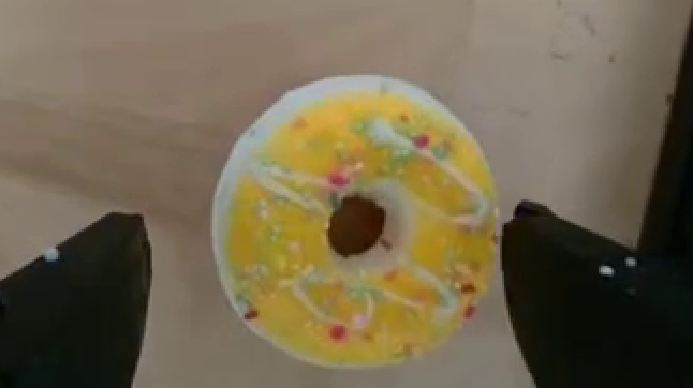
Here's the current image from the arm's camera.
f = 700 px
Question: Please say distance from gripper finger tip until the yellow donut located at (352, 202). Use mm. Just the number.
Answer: 10

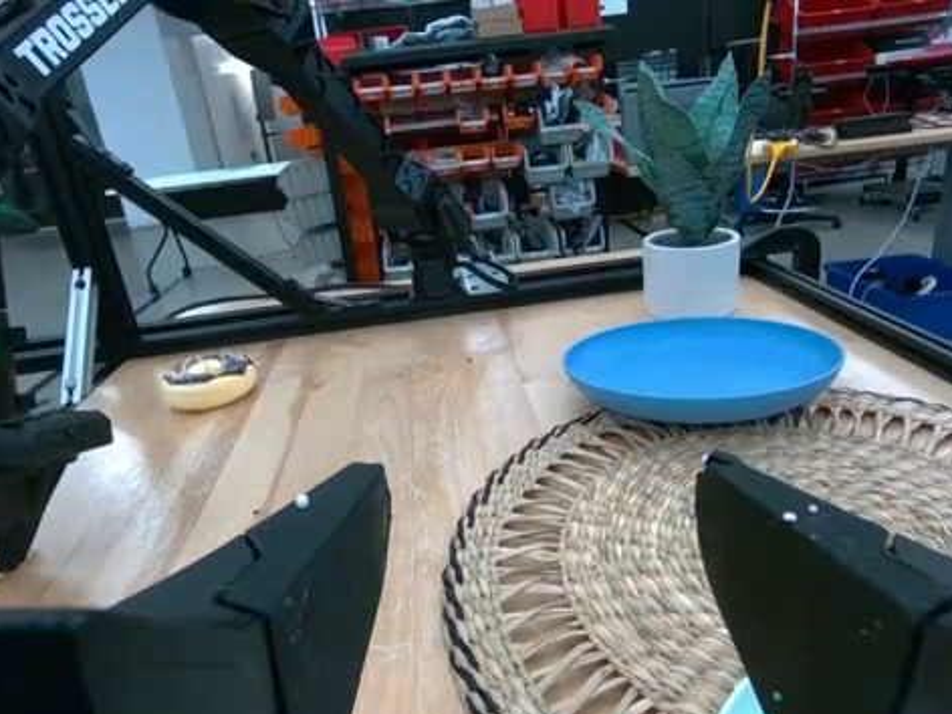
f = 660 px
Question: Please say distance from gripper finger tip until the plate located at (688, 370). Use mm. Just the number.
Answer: 435

